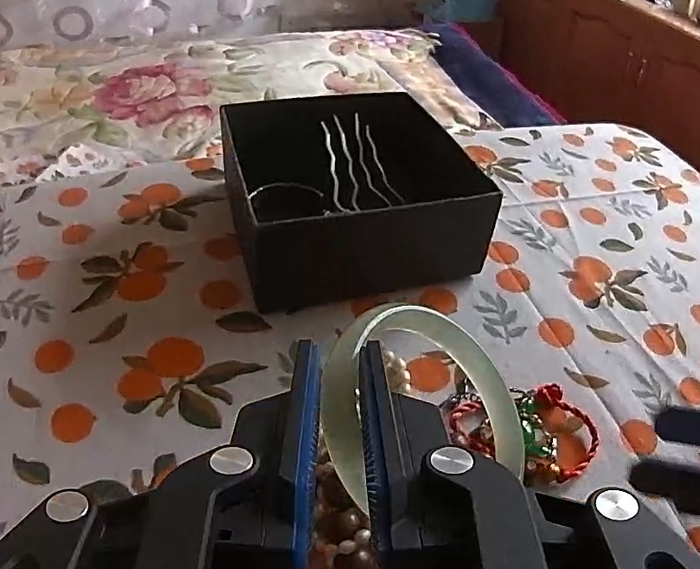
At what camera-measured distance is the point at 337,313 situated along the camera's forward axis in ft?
0.890

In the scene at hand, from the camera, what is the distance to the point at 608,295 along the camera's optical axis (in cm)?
29.5

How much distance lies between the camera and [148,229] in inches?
12.10

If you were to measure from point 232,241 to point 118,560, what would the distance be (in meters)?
0.251

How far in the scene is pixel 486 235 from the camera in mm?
275

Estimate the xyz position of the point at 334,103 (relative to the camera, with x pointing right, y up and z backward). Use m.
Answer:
(-0.010, 0.117, -0.331)

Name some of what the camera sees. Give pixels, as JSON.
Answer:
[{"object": "pale green bangle", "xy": [411, 398]}, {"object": "black box", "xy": [359, 199]}]

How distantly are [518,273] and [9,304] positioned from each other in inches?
11.50

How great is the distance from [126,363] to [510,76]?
1.251 meters

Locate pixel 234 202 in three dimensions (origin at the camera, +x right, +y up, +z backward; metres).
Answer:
(-0.066, 0.046, -0.297)

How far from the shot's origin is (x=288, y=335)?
0.847 feet

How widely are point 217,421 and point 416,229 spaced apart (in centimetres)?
12.8

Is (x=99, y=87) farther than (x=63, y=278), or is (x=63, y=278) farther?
(x=99, y=87)

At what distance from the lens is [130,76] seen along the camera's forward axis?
1094mm

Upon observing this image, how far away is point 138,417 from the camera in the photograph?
215 millimetres

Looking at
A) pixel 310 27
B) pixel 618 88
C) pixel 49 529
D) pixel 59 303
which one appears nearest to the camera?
pixel 49 529

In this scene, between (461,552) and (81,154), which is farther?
(81,154)

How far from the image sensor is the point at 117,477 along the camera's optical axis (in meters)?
0.193
